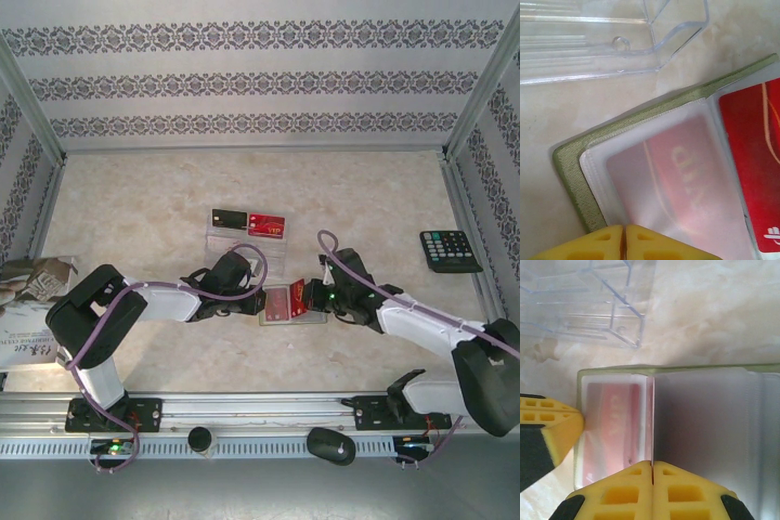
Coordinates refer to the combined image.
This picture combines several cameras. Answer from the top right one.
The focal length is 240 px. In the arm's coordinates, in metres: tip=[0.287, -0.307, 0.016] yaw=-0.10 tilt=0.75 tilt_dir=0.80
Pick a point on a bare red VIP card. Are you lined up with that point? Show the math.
Bare red VIP card: at (779, 165)
Going straight down, the gripper lands at: (619, 234)
Error right in the picture ≈ 0.066 m
Error up in the picture ≈ 0.029 m
Picture right, in the arm's axes = (cos(yaw), sin(yaw)) = (cos(-0.10), sin(-0.10)) = (0.995, -0.100)
Picture up, in the arm's axes = (-sin(yaw), cos(yaw)) = (0.100, 0.995)
Move = error right · picture right + error up · picture up = 0.066 · (0.995, -0.100) + 0.029 · (0.100, 0.995) = (0.069, 0.022) m
Target = tip + move = (0.287, -0.307) + (0.069, 0.022) = (0.356, -0.285) m
Length of the move = √(0.069² + 0.022²) = 0.072 m
Lined up (within 0.02 m)? 0.072 ≥ 0.02, so no
